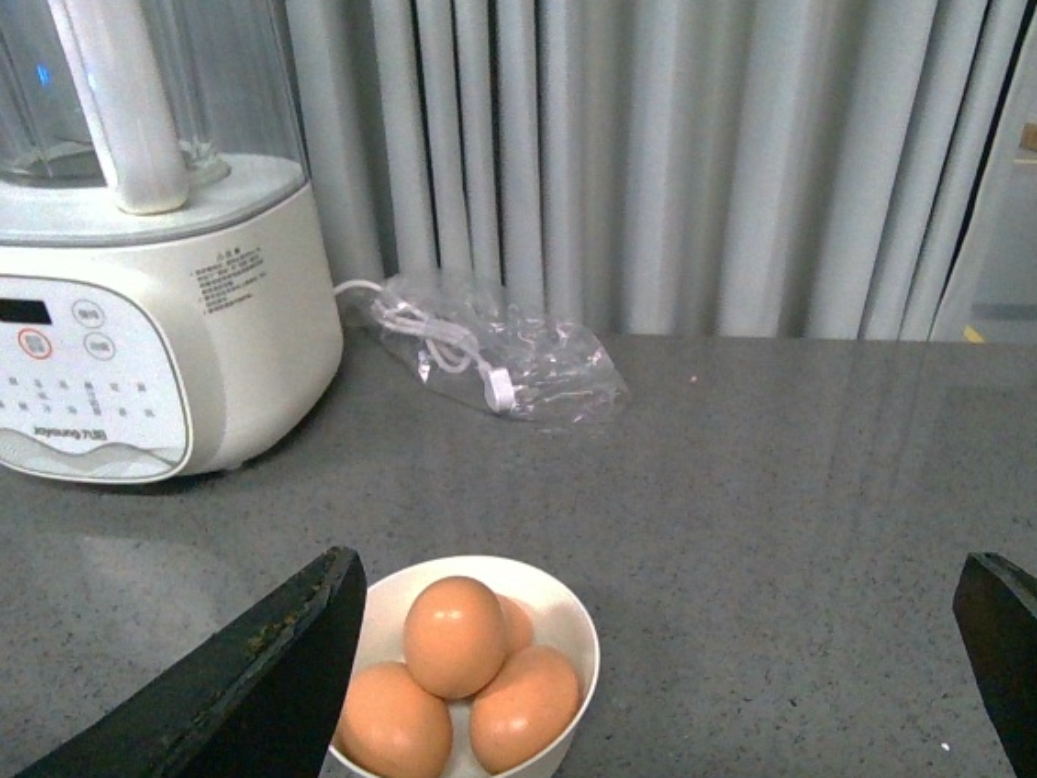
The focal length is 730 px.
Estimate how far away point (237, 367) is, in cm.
43.6
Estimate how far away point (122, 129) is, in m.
0.369
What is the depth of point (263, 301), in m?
0.441
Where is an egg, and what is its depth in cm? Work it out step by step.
Location: (527, 705)
Opposite edges: (475, 755), (568, 661)
Span in the image = √((568 - 475)² + (755 - 661)²) = 132 px
Actual span ≈ 5.1 cm
Distance from the camera = focal length × actual span / span in the image = 730 × 5.1 / 132 = 28.2 cm
